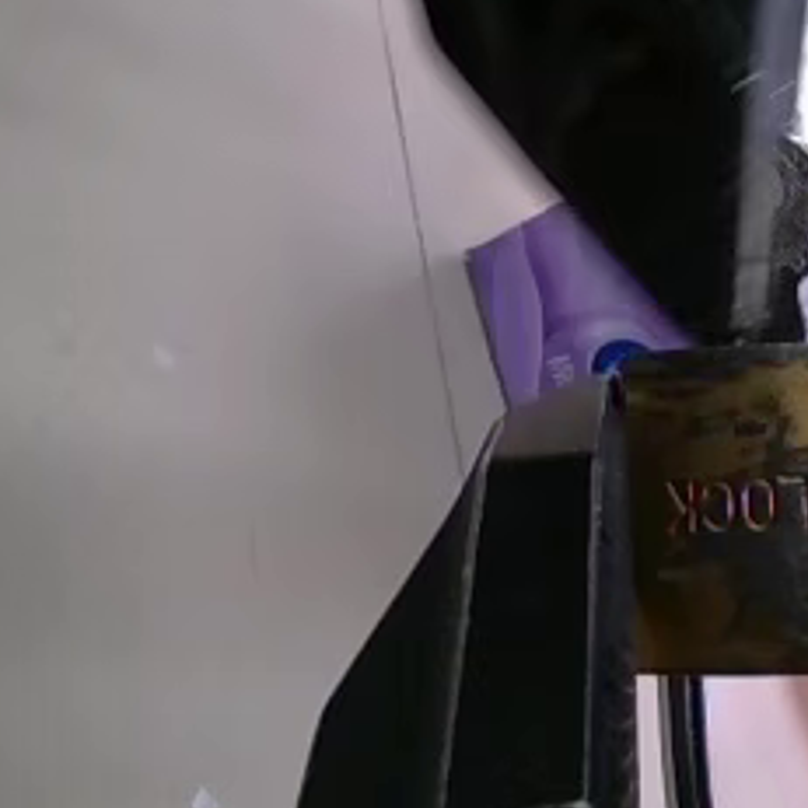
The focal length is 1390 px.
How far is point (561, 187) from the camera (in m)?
0.107
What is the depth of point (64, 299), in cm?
26.8
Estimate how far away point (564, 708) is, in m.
0.064
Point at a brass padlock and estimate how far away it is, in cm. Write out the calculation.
Position in the image: (788, 519)
Opposite edges: (786, 343), (793, 672)
Size in pixels = √((793 - 786)² + (672 - 343)²) = 329 px
Real size ≈ 2.3 cm
Depth = focal length · real size / size in pixels = 1390 · 2.3 / 329 = 9.7 cm
